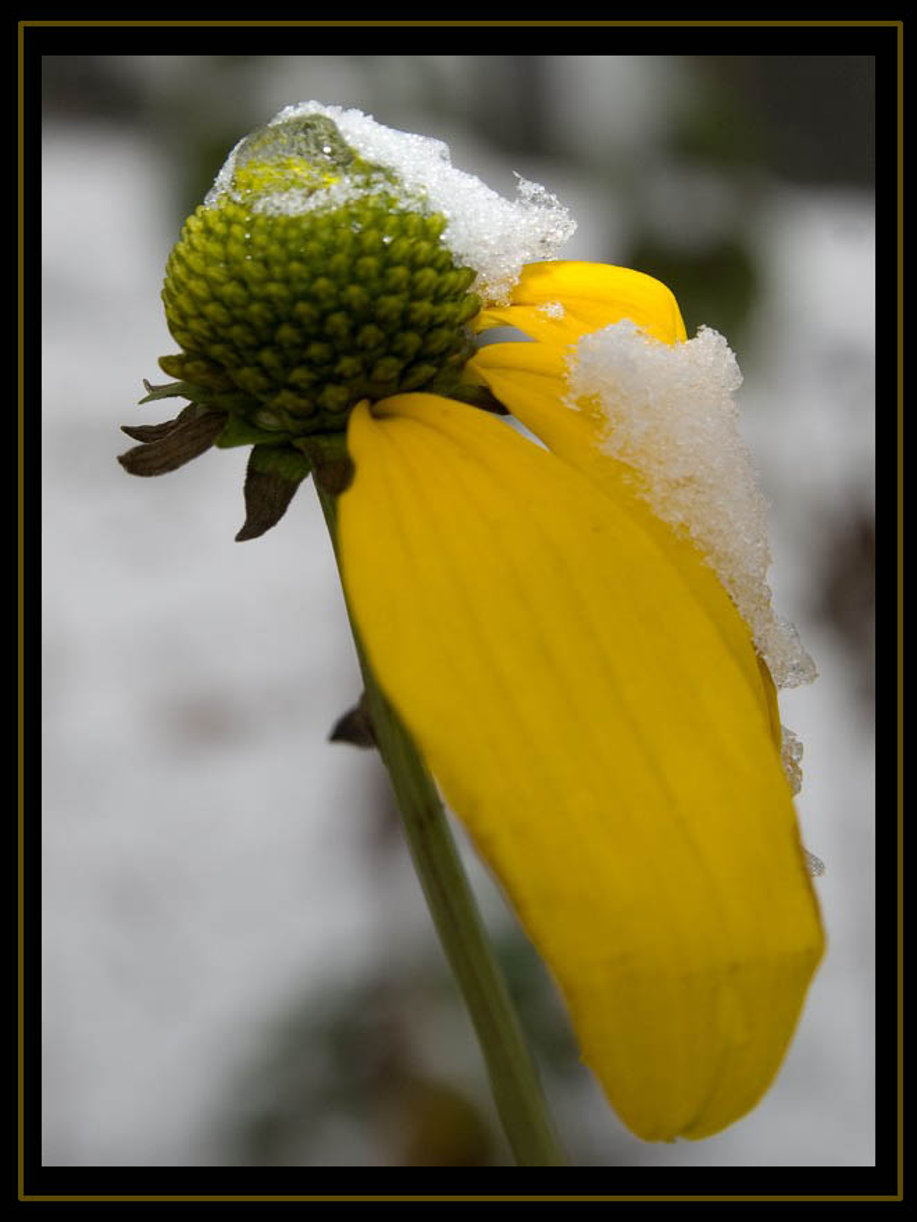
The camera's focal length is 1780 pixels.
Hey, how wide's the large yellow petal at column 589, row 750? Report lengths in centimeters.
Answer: 1.7
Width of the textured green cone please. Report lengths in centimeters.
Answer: 1.8
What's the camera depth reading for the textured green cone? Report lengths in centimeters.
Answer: 10.9
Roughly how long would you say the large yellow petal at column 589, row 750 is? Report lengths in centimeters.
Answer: 4.2
